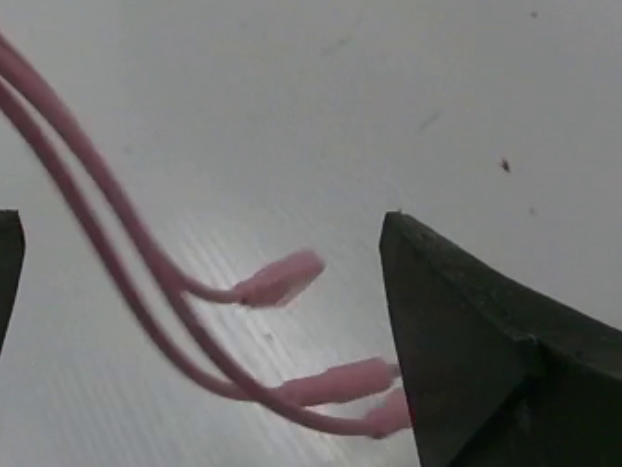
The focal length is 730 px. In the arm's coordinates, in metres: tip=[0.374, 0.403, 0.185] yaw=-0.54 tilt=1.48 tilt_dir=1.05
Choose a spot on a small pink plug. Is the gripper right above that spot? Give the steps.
Small pink plug: at (276, 282)
Where the gripper would land: (308, 419)
Gap right in the picture ≈ -0.010 m
Gap up in the picture ≈ 0.057 m
Picture right, in the arm's axes = (cos(yaw), sin(yaw)) = (cos(-0.54), sin(-0.54)) = (0.858, -0.514)
Picture up, in the arm's axes = (-sin(yaw), cos(yaw)) = (0.514, 0.858)
Move = gap right · picture right + gap up · picture up = -0.010 · (0.858, -0.514) + 0.057 · (0.514, 0.858) = (0.021, 0.054) m
Target = tip + move = (0.374, 0.403) + (0.021, 0.054) = (0.395, 0.457) m
Length of the move = √(0.021² + 0.054²) = 0.058 m
Lined up (within 0.02 m)? 0.058 ≥ 0.02, so no
